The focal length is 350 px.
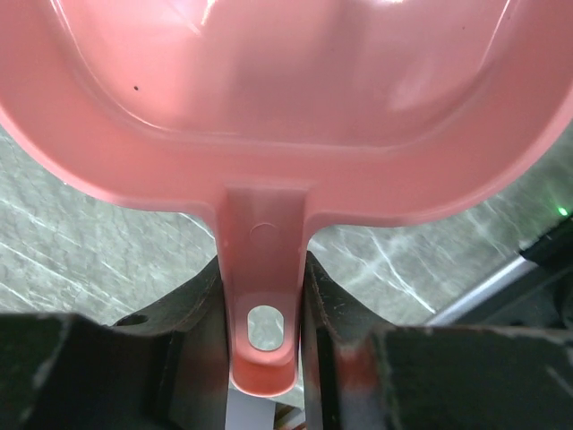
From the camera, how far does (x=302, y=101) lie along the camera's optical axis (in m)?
0.113

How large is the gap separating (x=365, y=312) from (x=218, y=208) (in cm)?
4.6

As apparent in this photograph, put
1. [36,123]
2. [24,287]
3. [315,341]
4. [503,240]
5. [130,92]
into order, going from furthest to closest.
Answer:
[24,287] > [503,240] > [130,92] > [36,123] > [315,341]

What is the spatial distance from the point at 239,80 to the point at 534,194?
4.86 inches

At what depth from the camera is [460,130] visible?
4.14 inches

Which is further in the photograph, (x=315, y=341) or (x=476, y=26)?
(x=476, y=26)

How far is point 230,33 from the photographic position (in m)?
0.103

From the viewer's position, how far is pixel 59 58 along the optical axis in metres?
0.102

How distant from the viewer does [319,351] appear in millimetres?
60

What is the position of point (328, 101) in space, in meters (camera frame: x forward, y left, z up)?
(0.113, -0.014, 0.037)

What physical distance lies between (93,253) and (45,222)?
1.13 inches

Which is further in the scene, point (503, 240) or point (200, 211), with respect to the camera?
point (503, 240)

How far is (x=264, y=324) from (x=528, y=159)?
0.179m

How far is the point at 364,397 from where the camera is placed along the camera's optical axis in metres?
0.041

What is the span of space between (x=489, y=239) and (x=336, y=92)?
10.2 cm

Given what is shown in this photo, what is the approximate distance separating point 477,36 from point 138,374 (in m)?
0.118

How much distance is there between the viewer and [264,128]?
0.119m

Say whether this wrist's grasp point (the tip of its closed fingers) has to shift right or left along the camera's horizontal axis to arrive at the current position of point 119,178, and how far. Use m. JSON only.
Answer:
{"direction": "left", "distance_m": 0.040}

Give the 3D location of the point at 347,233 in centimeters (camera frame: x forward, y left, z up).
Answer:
(16.4, -2.9, -0.8)

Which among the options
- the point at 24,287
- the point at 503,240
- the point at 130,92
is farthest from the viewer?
the point at 24,287

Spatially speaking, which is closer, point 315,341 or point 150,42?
point 315,341

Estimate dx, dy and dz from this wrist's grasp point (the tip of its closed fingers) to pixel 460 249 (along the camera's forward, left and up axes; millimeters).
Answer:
(14, -88, 3)

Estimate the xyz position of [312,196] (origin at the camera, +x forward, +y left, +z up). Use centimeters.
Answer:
(9.8, -0.7, 0.6)

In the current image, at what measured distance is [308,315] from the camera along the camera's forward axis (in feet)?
0.294

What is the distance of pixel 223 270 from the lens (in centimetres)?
10.8

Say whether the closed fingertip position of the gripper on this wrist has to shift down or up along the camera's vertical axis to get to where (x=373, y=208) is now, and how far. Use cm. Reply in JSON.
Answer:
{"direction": "up", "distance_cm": 2.0}

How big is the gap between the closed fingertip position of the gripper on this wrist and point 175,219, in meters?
0.055
